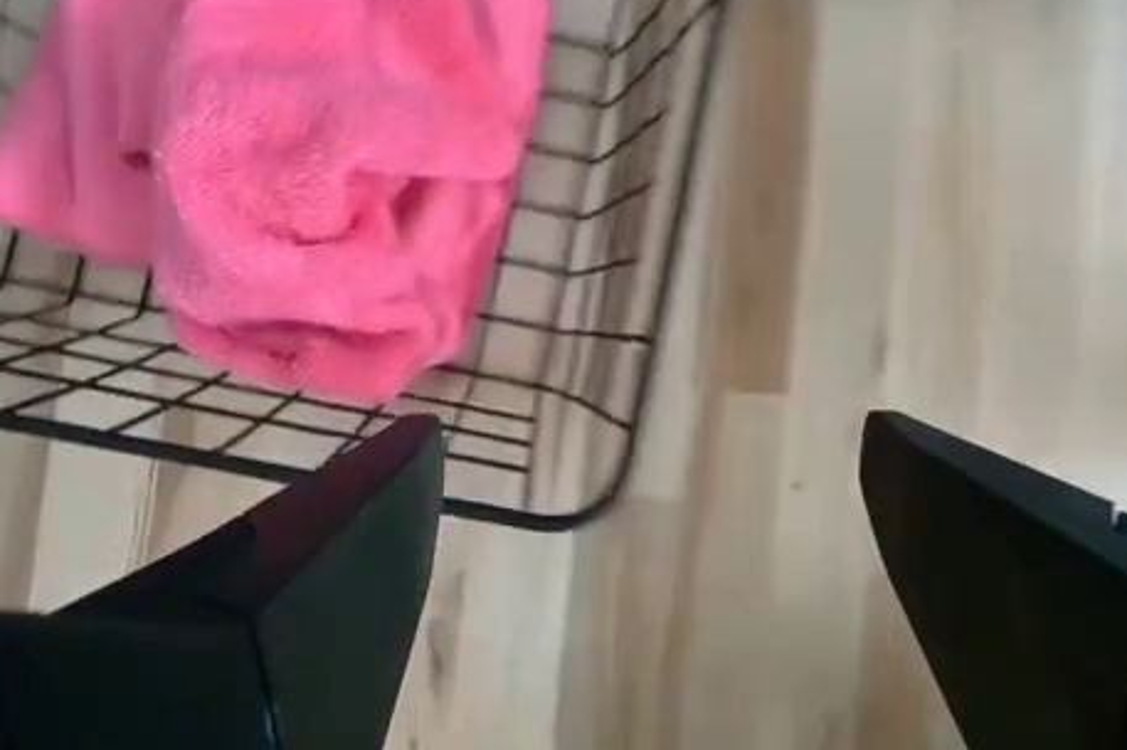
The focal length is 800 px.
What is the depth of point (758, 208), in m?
0.357
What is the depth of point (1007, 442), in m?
0.360
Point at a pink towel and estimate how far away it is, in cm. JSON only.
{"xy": [311, 75], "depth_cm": 27.1}
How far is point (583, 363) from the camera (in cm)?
34.7
